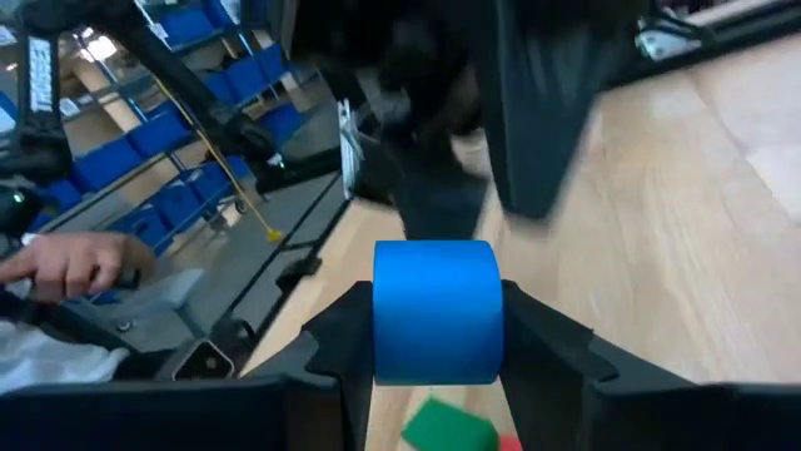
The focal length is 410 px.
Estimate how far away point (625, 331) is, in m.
0.242
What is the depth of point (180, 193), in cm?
314.6
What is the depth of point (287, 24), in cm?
15.4
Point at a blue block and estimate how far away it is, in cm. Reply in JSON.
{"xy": [437, 307], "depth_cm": 9.4}
